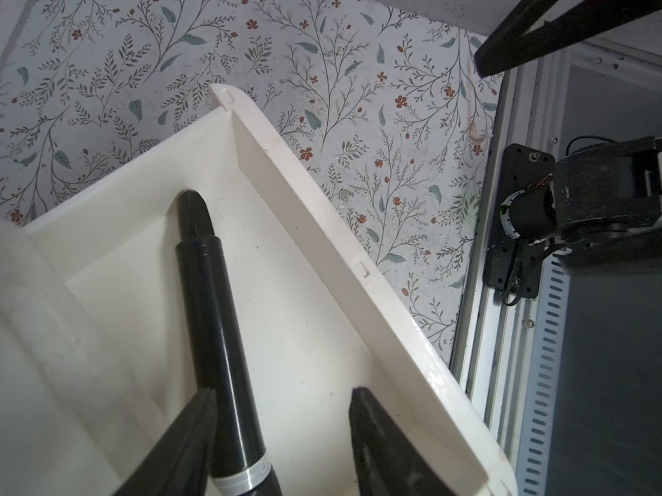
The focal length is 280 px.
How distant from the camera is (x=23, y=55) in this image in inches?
12.87

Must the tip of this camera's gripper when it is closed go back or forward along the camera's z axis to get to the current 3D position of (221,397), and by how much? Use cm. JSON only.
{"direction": "forward", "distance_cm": 5.8}

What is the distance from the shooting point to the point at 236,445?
0.149 m

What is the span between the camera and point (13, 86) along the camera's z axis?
0.320m

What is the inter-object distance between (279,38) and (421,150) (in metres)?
0.256

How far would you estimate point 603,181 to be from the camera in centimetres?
31.4

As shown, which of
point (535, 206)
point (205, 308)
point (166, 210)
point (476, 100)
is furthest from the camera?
point (476, 100)

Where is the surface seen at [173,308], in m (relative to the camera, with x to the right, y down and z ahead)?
(-0.106, 0.038, 0.174)

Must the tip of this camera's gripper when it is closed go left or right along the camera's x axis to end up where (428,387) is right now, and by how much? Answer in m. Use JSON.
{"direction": "right", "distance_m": 0.066}

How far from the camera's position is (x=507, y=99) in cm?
45.5

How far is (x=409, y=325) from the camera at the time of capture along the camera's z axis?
16.3 centimetres

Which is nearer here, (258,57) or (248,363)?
(248,363)

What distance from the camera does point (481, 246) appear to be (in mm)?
416

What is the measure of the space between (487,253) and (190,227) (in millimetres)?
389

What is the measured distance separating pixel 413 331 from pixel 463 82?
0.413m

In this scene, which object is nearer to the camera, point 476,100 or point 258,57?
point 258,57

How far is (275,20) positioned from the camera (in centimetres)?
39.6

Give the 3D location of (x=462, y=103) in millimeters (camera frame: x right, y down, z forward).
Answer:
(186, -197, 433)

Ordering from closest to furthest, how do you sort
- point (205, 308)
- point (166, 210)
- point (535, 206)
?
1. point (205, 308)
2. point (166, 210)
3. point (535, 206)

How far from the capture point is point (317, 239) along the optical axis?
0.174 meters

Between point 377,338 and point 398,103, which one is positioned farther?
point 398,103

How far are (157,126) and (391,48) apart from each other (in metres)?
0.352

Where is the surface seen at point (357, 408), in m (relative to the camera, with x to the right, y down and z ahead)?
(0.007, 0.047, 0.089)

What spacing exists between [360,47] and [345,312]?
1.261 feet

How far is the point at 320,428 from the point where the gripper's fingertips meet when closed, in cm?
11.4

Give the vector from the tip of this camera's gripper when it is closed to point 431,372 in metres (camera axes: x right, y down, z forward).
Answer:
(0.067, 0.014, 0.067)

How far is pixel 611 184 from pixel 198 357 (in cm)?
39.7
